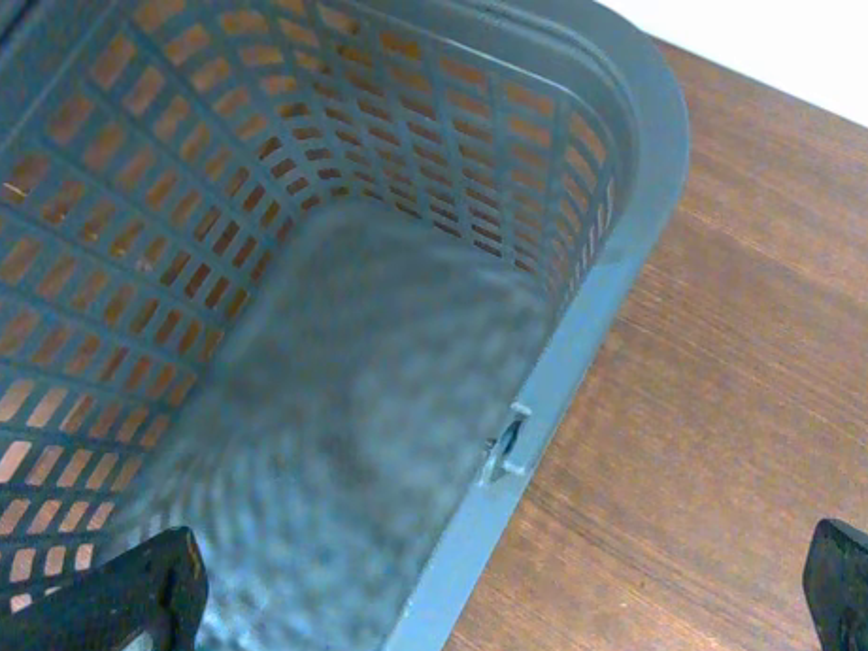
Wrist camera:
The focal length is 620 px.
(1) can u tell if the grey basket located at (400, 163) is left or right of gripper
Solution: The answer is left.
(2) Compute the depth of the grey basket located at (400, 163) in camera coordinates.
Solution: I'd estimate 16.4 inches.
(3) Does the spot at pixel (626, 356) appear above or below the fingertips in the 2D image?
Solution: In the 2D image, the spot at pixel (626, 356) is above the fingertips.
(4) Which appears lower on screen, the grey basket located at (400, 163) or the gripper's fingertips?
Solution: In the picture, the gripper's fingertips appear lower than the grey basket located at (400, 163).
